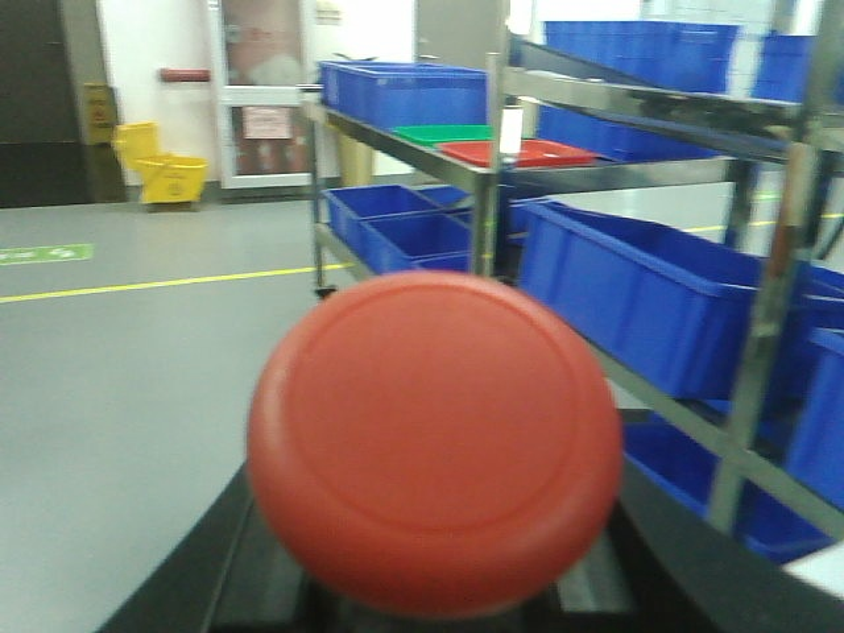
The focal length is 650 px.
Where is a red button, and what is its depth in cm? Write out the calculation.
Location: (435, 442)
Endpoints: (247, 443), (621, 443)
Span in pixels = 621 − 247 = 374 px
Real span ≈ 4.4 cm
Distance from the camera = focal length × real span ÷ span in pixels = 650 × 4.4 ÷ 374 = 7.6 cm
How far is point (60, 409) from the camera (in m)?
2.024
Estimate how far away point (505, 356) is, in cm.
7.9
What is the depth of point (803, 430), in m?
0.741
